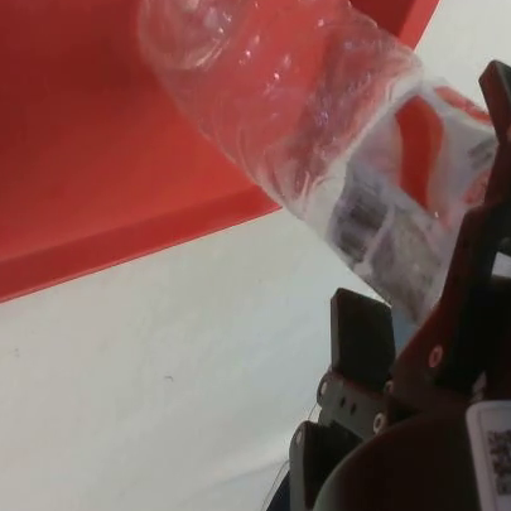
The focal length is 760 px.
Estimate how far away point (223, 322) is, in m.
0.513
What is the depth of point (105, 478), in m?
0.549
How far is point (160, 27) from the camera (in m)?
0.267
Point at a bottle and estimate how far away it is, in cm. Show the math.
Position in the image: (312, 97)
Edges: (257, 183), (389, 35)
Size in pixels = sqrt((389 - 257)**2 + (183 - 35)**2) = 198 px
Real size ~ 6.8 cm
Distance from the camera = focal length * real size / size in pixels = 760 * 6.8 / 198 = 26.1 cm
